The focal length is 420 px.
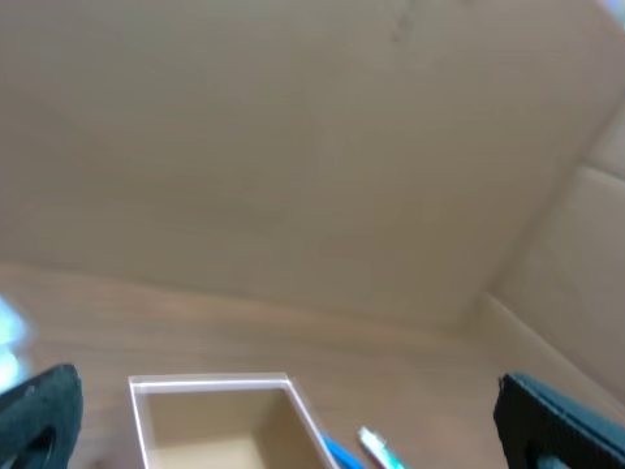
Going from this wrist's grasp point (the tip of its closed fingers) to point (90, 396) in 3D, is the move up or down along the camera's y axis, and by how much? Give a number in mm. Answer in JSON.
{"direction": "down", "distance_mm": 154}

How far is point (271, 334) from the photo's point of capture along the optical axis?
76.0 centimetres

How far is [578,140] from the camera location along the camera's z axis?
38.86 inches

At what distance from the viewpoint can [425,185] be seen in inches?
33.87

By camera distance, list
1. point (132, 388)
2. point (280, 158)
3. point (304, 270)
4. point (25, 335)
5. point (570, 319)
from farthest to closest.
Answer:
point (570, 319)
point (304, 270)
point (280, 158)
point (25, 335)
point (132, 388)

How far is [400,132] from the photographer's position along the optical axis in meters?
0.768

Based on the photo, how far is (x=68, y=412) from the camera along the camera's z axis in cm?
8.7

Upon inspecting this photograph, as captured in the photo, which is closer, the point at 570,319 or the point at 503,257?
the point at 570,319

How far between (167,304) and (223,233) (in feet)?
0.491

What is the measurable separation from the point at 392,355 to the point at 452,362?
0.638 ft

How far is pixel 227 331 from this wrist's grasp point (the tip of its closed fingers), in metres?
0.639

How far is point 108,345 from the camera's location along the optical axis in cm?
55.4

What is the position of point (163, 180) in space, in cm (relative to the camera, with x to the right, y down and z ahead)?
(-22.6, -8.2, 62.9)

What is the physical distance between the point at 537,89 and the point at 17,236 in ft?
3.121

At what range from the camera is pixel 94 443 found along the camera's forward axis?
42.9 centimetres

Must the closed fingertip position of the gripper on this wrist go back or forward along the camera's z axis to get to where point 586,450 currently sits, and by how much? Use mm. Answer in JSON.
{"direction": "back", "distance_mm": 26}

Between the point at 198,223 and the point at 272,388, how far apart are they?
1.034 ft

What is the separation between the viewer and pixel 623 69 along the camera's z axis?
3.050 feet

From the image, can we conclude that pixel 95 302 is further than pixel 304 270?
No

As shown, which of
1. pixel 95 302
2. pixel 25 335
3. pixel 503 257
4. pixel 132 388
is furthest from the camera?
pixel 503 257

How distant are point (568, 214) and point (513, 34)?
477 mm

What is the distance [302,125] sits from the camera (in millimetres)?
681

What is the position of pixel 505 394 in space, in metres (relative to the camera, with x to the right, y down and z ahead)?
(0.042, 0.035, 0.094)

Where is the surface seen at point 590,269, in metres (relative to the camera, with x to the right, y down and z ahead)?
(0.622, 0.077, 0.972)

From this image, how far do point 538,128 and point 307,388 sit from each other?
71.5 centimetres

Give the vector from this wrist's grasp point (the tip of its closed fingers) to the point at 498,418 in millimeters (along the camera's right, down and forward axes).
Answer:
(47, 8, 2)

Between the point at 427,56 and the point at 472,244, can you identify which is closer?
the point at 427,56
